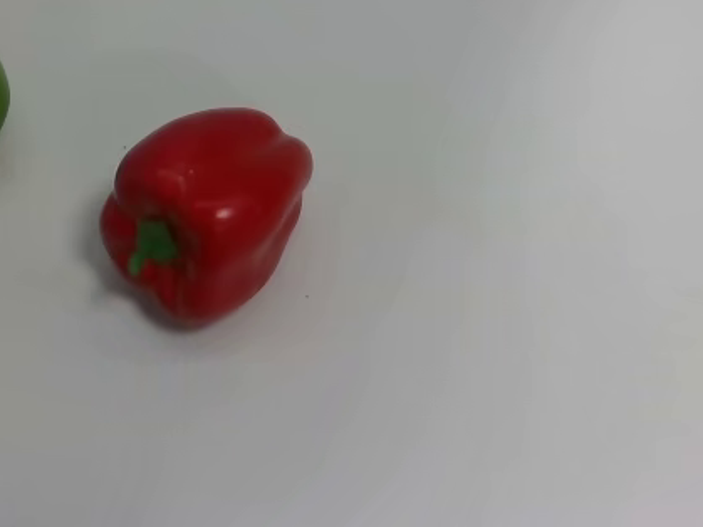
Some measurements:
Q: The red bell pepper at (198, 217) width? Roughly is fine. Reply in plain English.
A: About 7 centimeters.
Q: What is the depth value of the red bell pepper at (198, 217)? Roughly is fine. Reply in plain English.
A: 37 centimeters.
